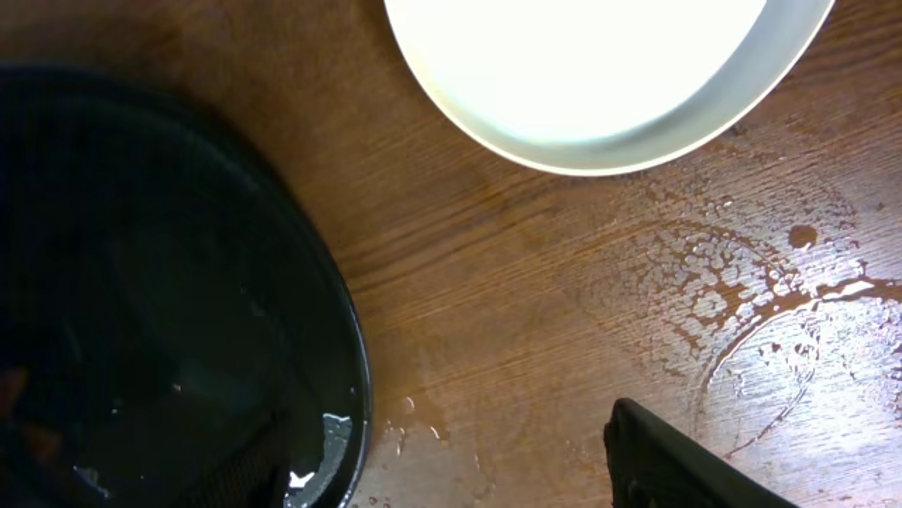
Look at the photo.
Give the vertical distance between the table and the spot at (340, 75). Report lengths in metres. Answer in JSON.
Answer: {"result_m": 0.000}
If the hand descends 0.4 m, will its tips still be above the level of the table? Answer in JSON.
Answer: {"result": false}
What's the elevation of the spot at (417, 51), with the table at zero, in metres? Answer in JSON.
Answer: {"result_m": 0.026}
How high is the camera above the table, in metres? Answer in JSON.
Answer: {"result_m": 0.247}
